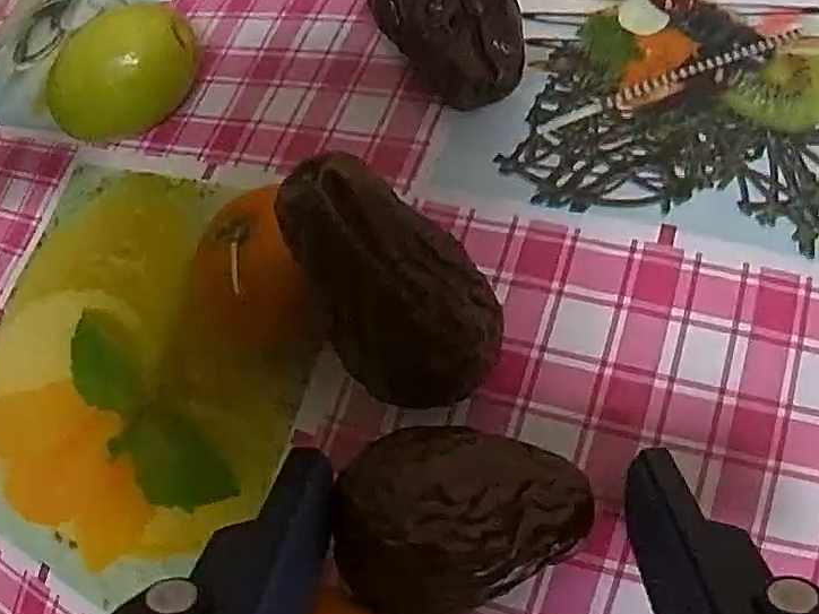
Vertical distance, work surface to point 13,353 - 0 cm
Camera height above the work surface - 13 cm
